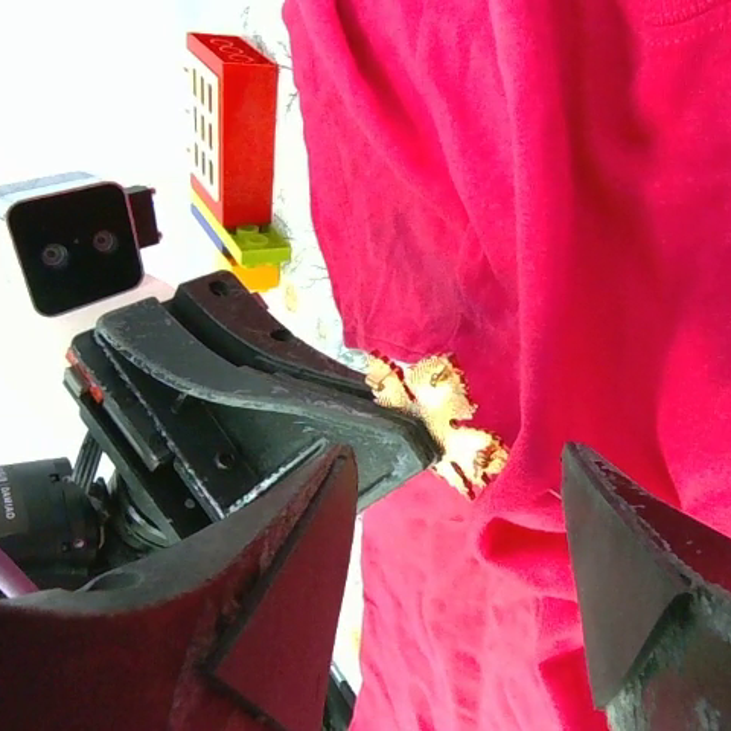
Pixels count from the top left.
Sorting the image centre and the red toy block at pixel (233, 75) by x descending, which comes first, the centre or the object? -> the centre
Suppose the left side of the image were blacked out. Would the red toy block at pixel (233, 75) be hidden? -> yes
